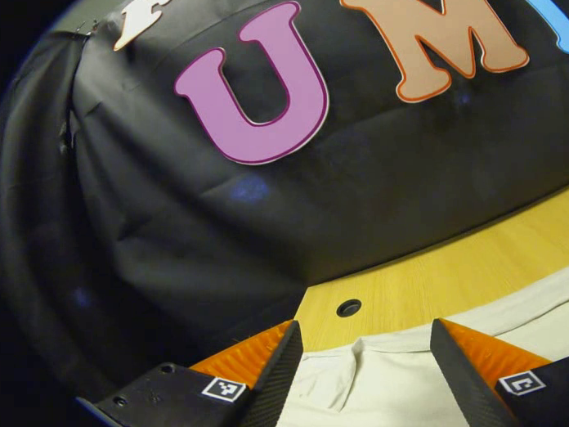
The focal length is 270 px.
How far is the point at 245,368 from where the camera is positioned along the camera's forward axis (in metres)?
0.094

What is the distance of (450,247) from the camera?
444mm

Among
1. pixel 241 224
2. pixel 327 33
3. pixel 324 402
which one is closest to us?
pixel 324 402

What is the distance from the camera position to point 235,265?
584 mm

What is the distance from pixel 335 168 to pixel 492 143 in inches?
12.04

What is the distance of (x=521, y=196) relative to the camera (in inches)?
14.50

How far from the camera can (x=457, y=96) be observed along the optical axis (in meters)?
0.338

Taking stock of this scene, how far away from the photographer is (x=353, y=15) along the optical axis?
0.330m

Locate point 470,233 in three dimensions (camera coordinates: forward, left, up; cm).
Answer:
(44.0, -38.0, -5.1)

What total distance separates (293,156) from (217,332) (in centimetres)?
56.7

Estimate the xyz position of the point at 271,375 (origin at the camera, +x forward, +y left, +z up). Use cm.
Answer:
(9.1, 1.2, -7.6)

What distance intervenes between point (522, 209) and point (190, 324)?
907 millimetres

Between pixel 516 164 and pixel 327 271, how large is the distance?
480 mm

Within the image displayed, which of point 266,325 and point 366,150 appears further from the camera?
point 266,325

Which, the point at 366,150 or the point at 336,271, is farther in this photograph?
the point at 336,271

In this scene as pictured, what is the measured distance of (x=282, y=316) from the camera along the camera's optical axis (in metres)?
0.620

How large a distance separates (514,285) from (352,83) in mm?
453

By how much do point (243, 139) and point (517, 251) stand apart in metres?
0.541

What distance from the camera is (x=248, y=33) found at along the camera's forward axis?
0.383m

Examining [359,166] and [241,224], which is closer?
[359,166]

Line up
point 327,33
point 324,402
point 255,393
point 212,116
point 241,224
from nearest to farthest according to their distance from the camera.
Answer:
point 255,393, point 324,402, point 327,33, point 212,116, point 241,224

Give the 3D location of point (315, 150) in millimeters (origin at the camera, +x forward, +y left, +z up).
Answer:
(449, -50, 125)

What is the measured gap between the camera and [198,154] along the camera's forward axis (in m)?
0.504
